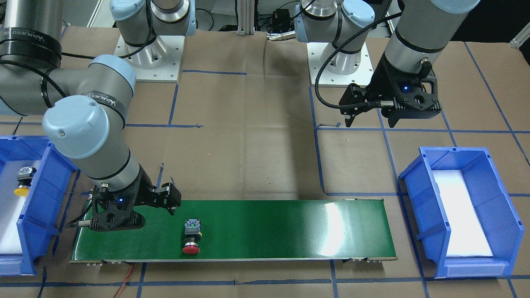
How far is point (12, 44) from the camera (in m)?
0.44
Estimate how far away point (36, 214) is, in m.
0.71
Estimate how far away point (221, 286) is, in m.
0.73
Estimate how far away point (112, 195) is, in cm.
46.8
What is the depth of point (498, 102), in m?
1.09
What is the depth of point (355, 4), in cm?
94.3
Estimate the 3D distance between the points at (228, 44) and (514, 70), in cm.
117.3
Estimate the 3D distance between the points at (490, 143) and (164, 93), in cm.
115.0
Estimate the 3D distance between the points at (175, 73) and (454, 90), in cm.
105.8
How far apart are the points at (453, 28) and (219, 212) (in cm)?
61.3
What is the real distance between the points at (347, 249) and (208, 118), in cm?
59.9
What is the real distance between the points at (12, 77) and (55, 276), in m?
0.53
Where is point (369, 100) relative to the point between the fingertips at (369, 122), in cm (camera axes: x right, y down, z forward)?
-2.6, -3.3, -7.4
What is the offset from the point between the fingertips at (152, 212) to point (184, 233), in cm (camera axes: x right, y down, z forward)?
5.2, 6.6, 7.1
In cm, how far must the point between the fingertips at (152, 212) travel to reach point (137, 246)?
12.6
